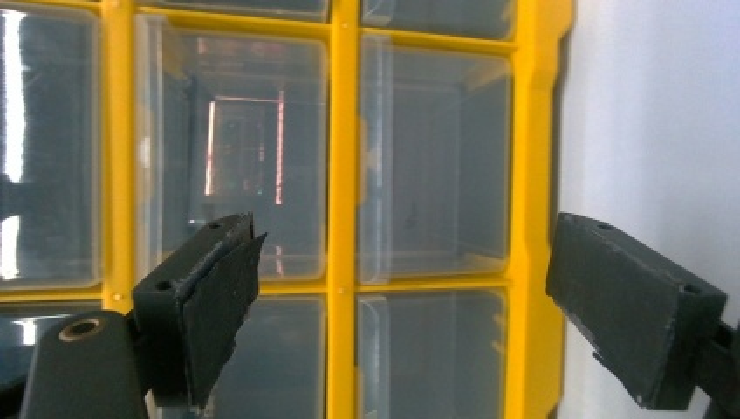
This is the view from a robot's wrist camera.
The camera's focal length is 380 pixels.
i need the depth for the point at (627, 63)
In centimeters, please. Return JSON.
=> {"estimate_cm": 15.8}
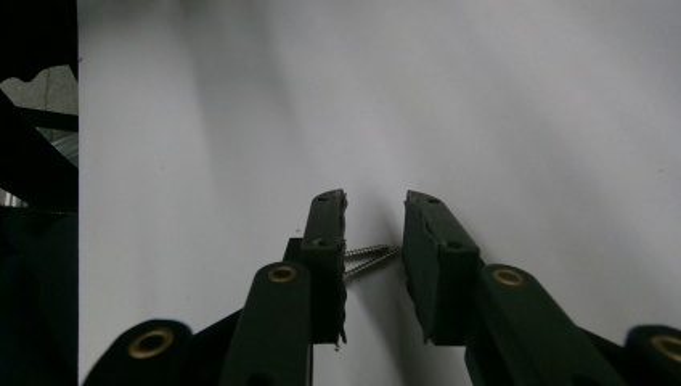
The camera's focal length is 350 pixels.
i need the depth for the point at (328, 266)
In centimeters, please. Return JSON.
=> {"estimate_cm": 7.0}
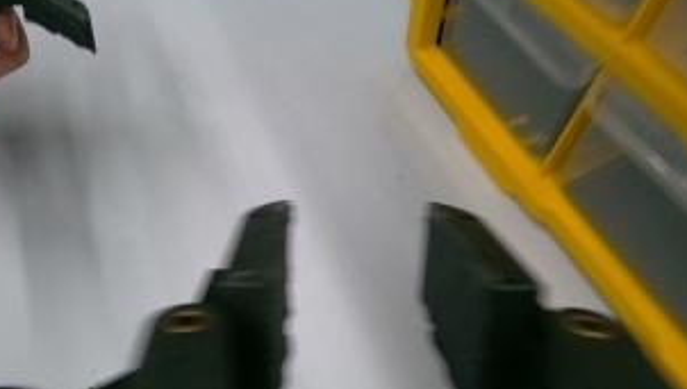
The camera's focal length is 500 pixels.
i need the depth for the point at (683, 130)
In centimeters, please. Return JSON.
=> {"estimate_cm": 19.3}
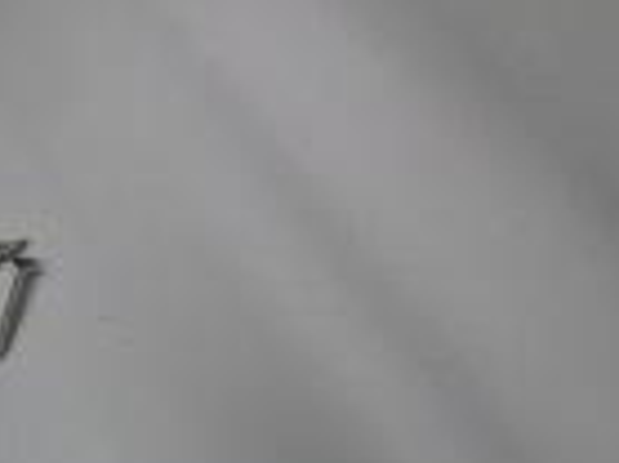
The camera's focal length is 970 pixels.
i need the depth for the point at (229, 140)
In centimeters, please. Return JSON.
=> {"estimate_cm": 24.9}
